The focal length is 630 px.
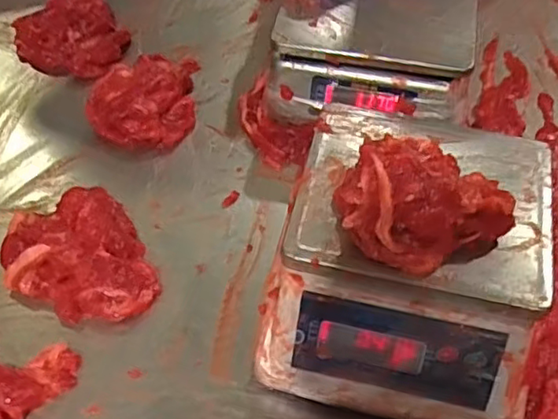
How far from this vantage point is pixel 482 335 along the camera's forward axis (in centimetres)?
48.3

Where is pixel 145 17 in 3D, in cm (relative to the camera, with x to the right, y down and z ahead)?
(-19.0, -27.2, 89.7)

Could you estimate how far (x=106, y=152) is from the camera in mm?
751

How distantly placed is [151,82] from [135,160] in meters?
0.10

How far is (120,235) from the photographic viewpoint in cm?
64.7

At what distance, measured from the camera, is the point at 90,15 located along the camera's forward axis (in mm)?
833

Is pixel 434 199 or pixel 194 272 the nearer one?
pixel 434 199

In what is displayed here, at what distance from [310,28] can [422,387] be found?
39.5 centimetres

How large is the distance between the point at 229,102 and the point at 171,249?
220 millimetres

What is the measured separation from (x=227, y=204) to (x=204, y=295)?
11.5 cm

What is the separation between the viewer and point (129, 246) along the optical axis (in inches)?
25.35

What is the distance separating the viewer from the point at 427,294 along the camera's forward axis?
48.0 centimetres

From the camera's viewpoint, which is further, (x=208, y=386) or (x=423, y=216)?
(x=208, y=386)

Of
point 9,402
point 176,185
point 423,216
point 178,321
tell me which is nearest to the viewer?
point 423,216

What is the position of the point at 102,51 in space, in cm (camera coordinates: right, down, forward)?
(-22.8, -20.4, 81.9)

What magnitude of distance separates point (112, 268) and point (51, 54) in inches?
13.31

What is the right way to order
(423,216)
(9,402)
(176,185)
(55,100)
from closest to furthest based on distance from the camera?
(423,216) < (9,402) < (176,185) < (55,100)

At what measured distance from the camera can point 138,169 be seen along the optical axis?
2.410 ft

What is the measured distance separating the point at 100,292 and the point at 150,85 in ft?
0.88

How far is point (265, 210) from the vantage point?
0.69 meters

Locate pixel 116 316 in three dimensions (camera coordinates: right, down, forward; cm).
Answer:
(-15.4, 10.2, 60.2)

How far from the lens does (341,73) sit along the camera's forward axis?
0.69 meters

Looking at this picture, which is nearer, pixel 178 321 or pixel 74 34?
pixel 178 321
